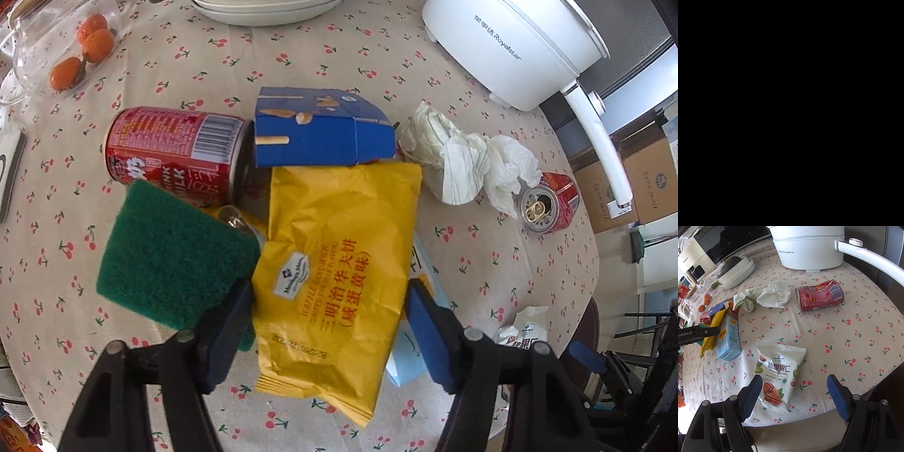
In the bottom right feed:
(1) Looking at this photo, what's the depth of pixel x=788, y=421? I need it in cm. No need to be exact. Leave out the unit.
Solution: 13
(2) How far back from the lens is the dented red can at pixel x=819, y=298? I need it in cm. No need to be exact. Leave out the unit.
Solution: 17
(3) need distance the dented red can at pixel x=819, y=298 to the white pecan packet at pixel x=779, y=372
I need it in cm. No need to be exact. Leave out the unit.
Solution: 13
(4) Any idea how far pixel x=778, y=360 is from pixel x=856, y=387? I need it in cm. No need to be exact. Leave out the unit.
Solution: 12
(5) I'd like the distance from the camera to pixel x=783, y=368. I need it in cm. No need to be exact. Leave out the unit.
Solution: 15
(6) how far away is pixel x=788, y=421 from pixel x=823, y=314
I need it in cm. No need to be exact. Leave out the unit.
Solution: 19
